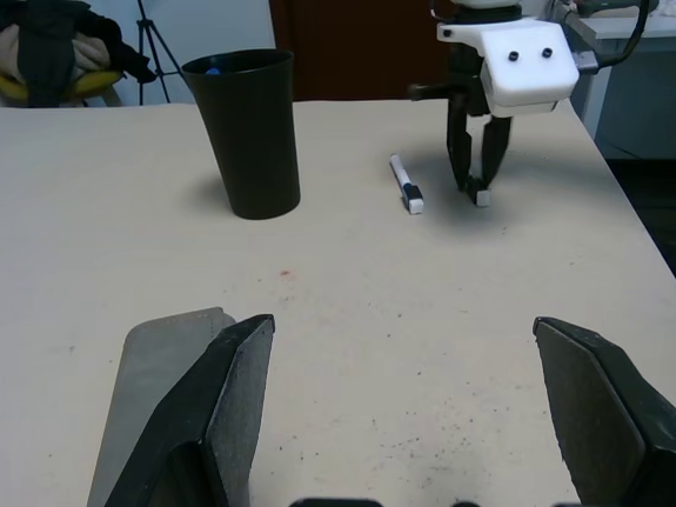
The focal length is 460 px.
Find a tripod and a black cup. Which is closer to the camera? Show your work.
Tripod: at (146, 28), depth ≈ 184.5 cm
Black cup: at (240, 88), depth ≈ 30.7 cm
Comparison: 30.7 < 184.5
Closer to the camera: black cup
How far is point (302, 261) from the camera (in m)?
0.325
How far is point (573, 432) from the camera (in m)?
0.097
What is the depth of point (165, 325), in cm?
23.6
